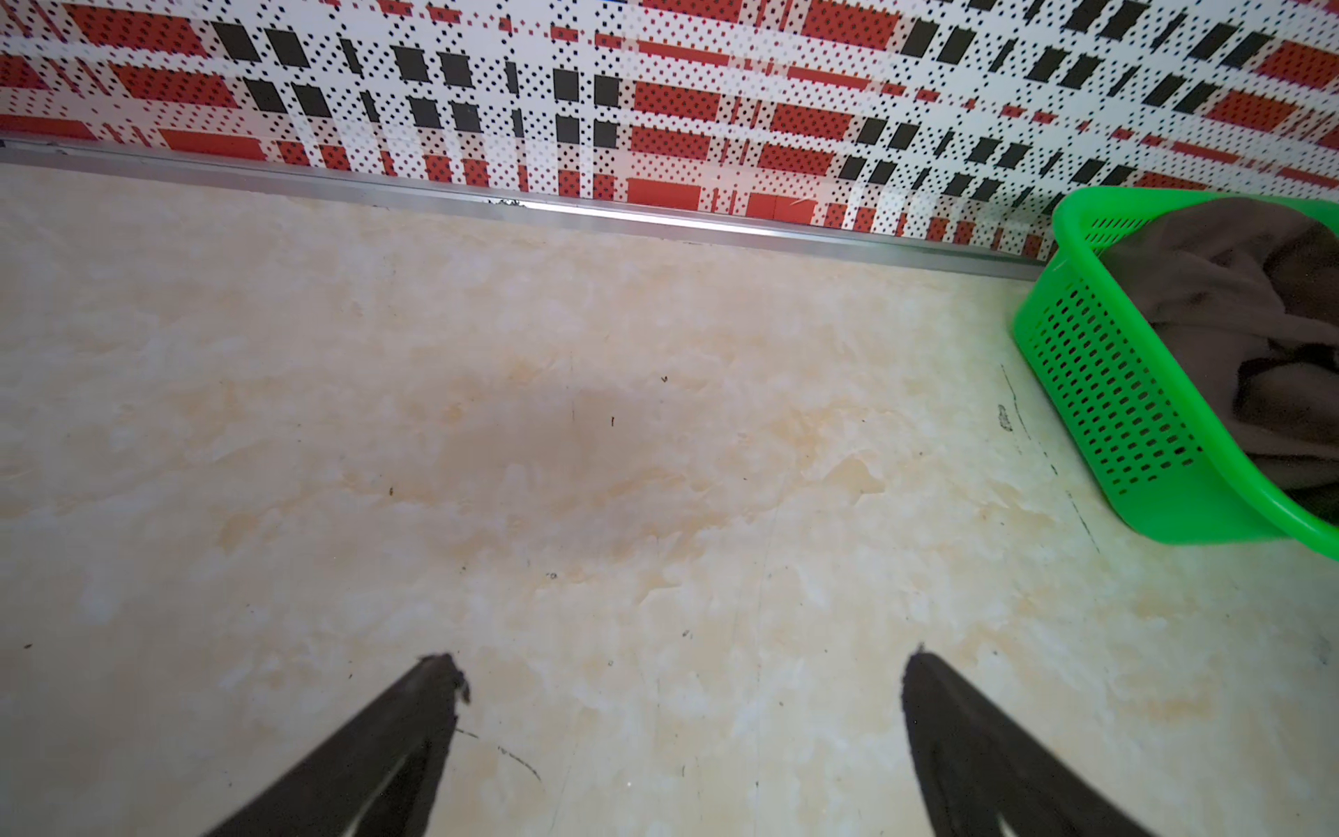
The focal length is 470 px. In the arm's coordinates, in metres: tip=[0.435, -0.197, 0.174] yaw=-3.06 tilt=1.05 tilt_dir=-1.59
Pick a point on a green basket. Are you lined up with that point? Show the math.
Green basket: at (1183, 486)
Where the gripper would land, going straight down: (618, 713)
Gap right in the image ≈ 0.329 m
Gap up in the image ≈ 0.109 m
Image right, in the arm's axes = (cos(yaw), sin(yaw)) = (cos(-3.06), sin(-3.06)) = (-0.997, -0.082)
Image up, in the arm's axes = (-sin(yaw), cos(yaw)) = (0.082, -0.997)
Move = gap right × image right + gap up × image up = 0.329 × (-0.997, -0.082) + 0.109 × (0.082, -0.997) = (-0.319, -0.136) m
Target = tip + move = (0.435, -0.197) + (-0.319, -0.136) = (0.116, -0.333) m
Distance to move = √((-0.319)² + (-0.136)²) = 0.347 m
Lined up (within 0.02 m)? 0.347 ≥ 0.02, so no
